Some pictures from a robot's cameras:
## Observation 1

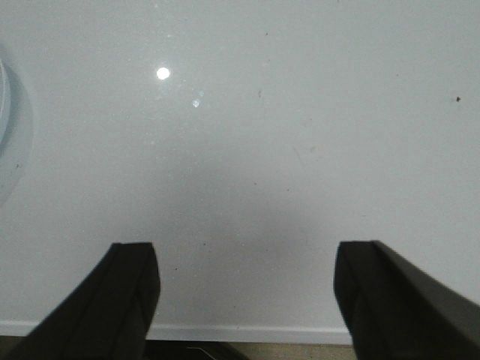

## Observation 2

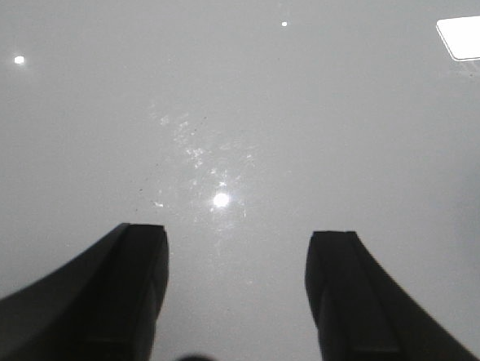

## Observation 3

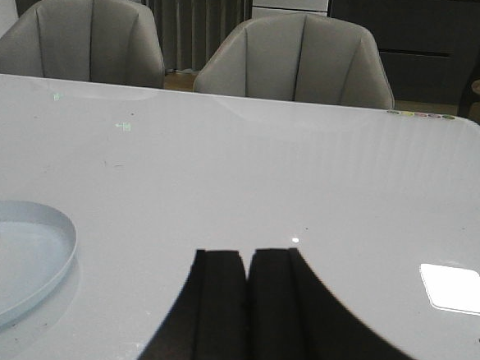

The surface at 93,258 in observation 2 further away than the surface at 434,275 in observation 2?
No.
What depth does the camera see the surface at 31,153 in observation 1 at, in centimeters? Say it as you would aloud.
Thirty centimetres.
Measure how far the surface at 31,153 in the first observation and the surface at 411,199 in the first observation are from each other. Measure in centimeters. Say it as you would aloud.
Thirty centimetres.
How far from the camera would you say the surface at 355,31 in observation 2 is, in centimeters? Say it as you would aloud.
Forty-six centimetres.
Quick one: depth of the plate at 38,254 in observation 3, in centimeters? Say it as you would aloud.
Thirty-nine centimetres.
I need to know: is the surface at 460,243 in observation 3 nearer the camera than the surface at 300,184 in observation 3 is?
Yes.
